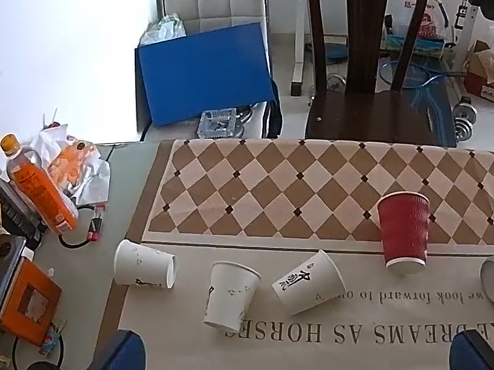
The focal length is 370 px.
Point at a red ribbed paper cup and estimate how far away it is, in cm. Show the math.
Location: (403, 233)
Endpoints: (400, 191), (413, 272)
Apparent size = sqrt((413 - 400)^2 + (272 - 191)^2) = 82 px
True size ≈ 12.7 cm
Distance from the camera = focal length * true size / apparent size = 370 * 12.7 / 82 = 57.3 cm
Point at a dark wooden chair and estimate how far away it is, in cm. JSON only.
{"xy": [368, 57], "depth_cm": 126.4}
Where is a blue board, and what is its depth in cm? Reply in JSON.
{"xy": [205, 72], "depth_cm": 117.2}
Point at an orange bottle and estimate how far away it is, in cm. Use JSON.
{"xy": [39, 186], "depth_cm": 52.2}
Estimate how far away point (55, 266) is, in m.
0.595
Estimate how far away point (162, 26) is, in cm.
110.9
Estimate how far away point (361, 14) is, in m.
1.147
